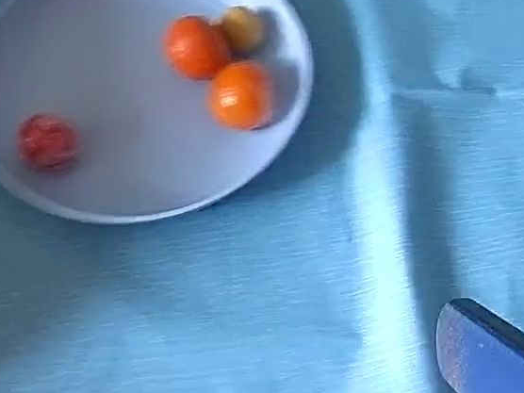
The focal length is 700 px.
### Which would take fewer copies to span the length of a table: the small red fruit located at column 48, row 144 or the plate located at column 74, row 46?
the plate

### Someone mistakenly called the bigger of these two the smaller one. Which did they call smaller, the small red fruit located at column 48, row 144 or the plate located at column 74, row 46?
the plate

